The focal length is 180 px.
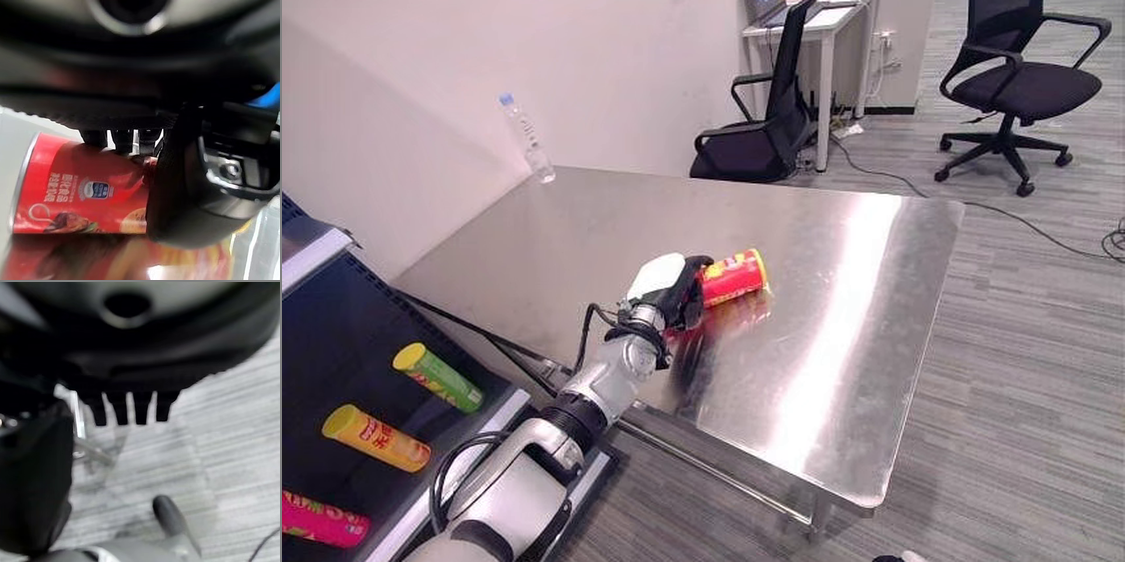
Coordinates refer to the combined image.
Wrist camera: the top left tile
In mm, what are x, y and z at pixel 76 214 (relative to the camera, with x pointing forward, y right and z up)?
(115, -42, -49)

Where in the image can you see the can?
(76, 195)

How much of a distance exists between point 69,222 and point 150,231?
6.4 cm

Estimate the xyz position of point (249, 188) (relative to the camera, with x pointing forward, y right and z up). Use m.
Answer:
(0.047, 0.030, -0.013)

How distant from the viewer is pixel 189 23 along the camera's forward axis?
1.56 inches

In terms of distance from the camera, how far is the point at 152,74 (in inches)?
1.88

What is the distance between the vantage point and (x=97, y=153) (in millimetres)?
127

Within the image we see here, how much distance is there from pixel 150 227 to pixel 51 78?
0.074 meters

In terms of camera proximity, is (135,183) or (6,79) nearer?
(6,79)

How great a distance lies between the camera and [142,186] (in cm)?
12.8

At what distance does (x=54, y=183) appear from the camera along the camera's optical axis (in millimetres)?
114

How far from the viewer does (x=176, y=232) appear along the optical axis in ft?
0.221

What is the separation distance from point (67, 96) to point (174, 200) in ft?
0.163

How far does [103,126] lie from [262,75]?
0.064m

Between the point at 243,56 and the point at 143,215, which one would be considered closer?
the point at 243,56

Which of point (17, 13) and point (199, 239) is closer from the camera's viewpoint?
point (17, 13)

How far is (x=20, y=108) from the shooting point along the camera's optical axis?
0.198ft

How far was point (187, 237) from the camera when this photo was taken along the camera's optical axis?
0.066 meters
